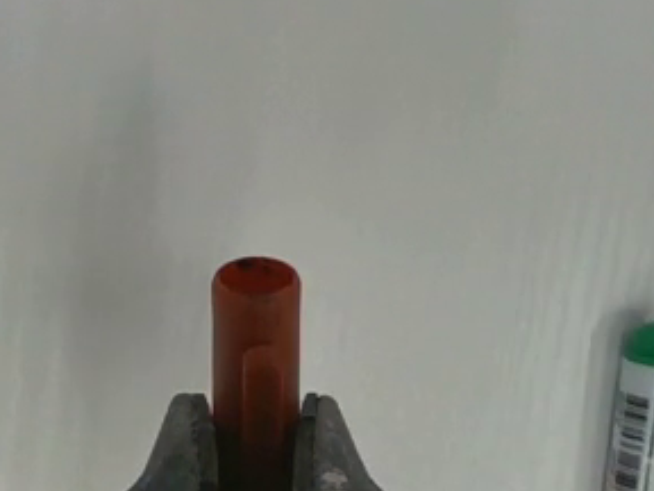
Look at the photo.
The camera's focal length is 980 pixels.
**Question:** Which is nearer in depth, point (271, 317) or point (153, 148)?
**Answer:** Point (271, 317).

**Question:** distance point (271, 317) and the dark red pen cap at pixel (255, 326)
**Answer:** Looks like 0.2 centimeters.

**Question:** Range to the dark red pen cap at pixel (255, 326)?
**Answer:** Somewhere near 11.8 centimeters.

**Question:** Can you tell how far point (423, 146) is from the camera?
**Answer:** It's 17.9 centimeters away.

**Question:** the depth at point (107, 403)?
**Answer:** The depth is 17.0 centimeters.

**Question:** Checking: how far is point (607, 339) from point (398, 464)?
**Answer:** The distance is about 4.9 centimeters.

**Question:** Can you tell how far point (398, 464) is from the camera?
**Answer:** I'd estimate 18.8 centimeters.

